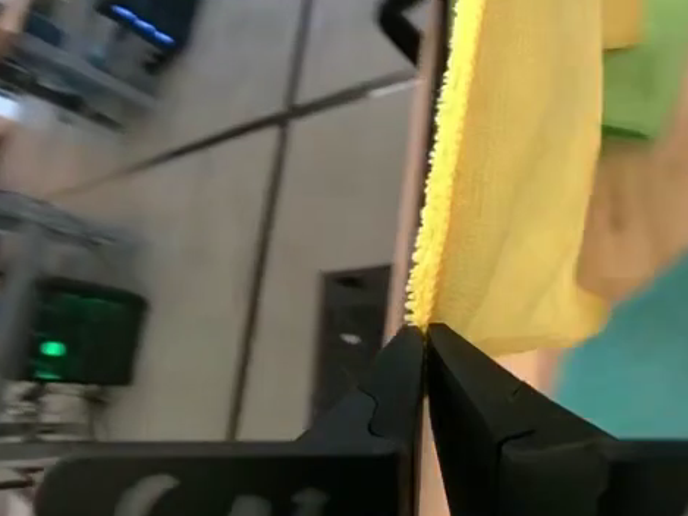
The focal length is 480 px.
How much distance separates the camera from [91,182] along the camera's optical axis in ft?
11.374

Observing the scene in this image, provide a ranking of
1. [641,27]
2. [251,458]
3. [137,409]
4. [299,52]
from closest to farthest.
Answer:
1. [251,458]
2. [641,27]
3. [299,52]
4. [137,409]

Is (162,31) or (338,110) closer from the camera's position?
(338,110)

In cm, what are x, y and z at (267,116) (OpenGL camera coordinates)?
(-34.2, 64.4, -219.7)

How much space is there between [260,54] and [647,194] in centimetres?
234.9

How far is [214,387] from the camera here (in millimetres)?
1990

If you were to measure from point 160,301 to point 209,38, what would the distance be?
5.019 feet

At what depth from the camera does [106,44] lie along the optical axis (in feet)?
10.343

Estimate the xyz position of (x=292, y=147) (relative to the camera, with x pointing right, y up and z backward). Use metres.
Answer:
(-0.210, 0.461, -2.007)

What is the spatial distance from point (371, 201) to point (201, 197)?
1137 millimetres

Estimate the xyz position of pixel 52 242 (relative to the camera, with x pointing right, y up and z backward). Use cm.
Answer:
(-178.4, 9.4, -302.8)

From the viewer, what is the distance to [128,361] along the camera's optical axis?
248.5cm

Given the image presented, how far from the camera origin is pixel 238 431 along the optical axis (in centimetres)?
182.9

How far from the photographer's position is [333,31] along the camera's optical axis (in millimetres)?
2014

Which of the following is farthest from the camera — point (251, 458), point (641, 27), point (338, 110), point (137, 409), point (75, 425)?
point (75, 425)

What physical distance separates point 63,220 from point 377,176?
2013 mm

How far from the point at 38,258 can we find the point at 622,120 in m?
2.706

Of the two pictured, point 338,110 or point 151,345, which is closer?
point 338,110

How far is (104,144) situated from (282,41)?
6.104ft

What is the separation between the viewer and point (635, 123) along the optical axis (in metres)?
0.317

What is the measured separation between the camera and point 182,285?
2.345 metres

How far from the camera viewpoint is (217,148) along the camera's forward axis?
2.428 m
